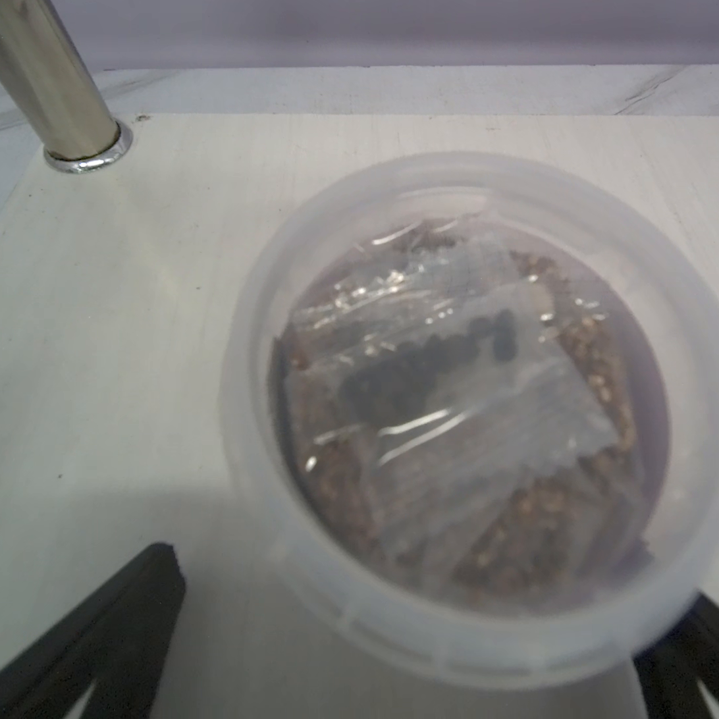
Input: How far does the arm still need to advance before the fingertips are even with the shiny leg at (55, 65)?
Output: about 3.9in
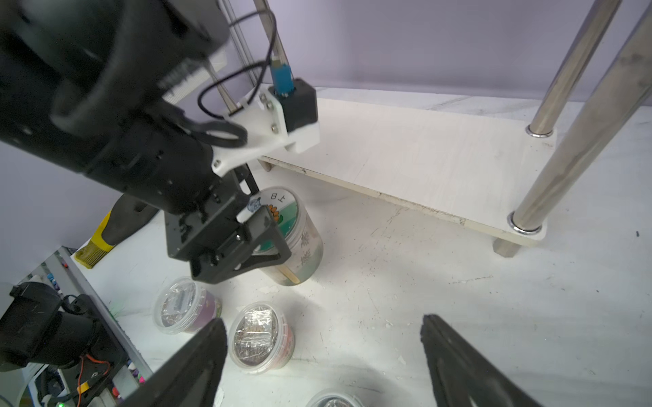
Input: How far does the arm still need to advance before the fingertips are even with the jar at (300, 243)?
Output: about 5.3in
